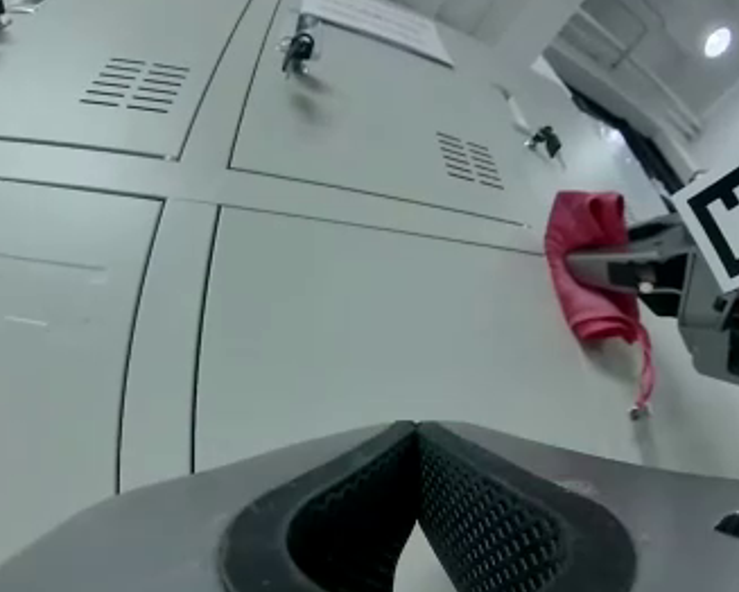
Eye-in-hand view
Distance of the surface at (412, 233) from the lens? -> About 23.0 centimetres.
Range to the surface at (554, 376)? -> Approximately 22.2 centimetres.
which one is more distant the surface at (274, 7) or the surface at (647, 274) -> My answer is the surface at (274, 7).
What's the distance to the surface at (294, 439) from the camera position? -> The depth is 15.2 centimetres.
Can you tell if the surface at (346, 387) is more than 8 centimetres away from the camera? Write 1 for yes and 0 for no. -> 1
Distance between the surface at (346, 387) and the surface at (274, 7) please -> Around 40.5 centimetres.
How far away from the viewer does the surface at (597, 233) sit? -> Approximately 22.6 centimetres.
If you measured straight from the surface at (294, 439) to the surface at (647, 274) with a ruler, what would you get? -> Looks like 23.5 centimetres.
